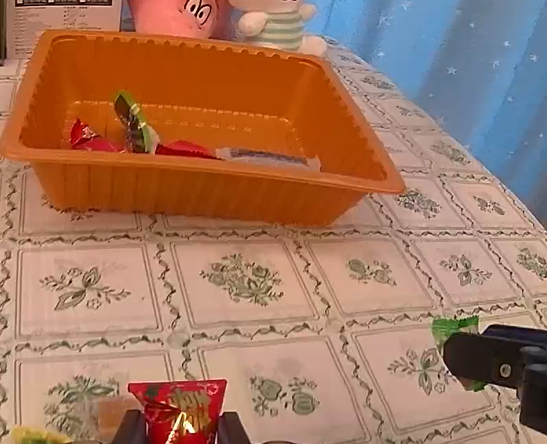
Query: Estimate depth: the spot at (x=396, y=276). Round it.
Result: 38 centimetres
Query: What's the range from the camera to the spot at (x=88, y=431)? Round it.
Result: 22 centimetres
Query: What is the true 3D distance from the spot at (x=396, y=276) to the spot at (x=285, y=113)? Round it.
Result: 21 centimetres
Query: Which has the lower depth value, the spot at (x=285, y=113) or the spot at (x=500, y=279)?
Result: the spot at (x=500, y=279)
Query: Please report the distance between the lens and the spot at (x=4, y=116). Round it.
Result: 42 centimetres
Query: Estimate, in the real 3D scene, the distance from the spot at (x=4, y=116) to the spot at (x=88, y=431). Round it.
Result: 32 centimetres
